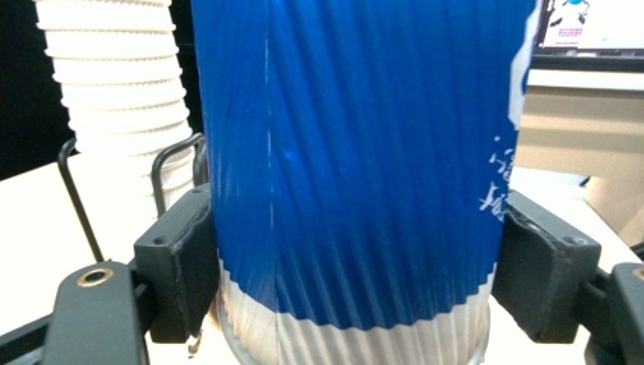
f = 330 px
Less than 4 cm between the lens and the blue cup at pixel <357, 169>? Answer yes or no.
No.

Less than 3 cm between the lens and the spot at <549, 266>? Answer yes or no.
No.

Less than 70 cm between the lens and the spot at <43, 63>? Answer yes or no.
No.

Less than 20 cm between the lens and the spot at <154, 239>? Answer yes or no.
Yes.

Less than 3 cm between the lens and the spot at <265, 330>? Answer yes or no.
No.

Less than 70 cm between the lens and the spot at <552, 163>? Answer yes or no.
No.

